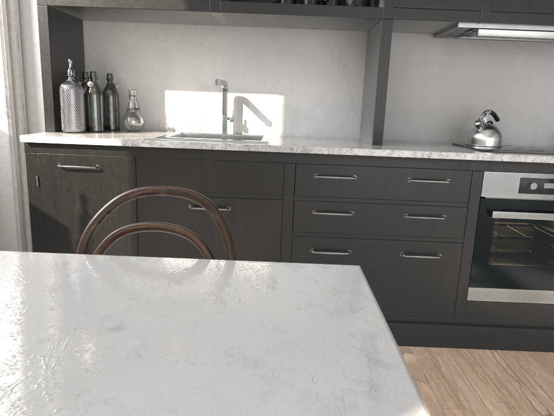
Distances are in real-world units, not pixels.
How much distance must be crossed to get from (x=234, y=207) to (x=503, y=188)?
48.4 inches

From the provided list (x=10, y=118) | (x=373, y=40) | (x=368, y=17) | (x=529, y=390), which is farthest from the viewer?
(x=10, y=118)

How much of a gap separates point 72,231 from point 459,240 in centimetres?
181

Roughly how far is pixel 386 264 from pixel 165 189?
1.38 meters

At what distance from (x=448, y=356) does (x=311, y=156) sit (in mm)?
1140

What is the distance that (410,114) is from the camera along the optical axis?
2705 mm

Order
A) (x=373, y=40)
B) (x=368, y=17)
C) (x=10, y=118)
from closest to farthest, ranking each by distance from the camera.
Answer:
(x=368, y=17) < (x=373, y=40) < (x=10, y=118)

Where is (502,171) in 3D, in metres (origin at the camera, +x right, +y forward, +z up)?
(1.02, 2.16, 0.18)

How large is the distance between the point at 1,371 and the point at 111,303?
0.76ft

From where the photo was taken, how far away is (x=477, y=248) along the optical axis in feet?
7.36

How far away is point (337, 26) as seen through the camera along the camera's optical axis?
2.47 m

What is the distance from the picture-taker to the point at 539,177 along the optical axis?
217cm

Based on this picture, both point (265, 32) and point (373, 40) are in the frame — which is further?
point (265, 32)

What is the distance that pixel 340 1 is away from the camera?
229 cm

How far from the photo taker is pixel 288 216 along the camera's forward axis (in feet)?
7.28

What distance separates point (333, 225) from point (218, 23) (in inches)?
49.0

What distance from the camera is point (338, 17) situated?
2.23 meters

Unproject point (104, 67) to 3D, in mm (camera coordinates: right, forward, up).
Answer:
(-960, 2672, 805)

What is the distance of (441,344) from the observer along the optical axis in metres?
2.34

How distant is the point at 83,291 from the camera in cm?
88

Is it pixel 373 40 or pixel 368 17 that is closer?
pixel 368 17

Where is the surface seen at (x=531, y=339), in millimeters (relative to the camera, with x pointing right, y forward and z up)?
(1233, 2323, -615)

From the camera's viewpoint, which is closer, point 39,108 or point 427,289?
point 427,289
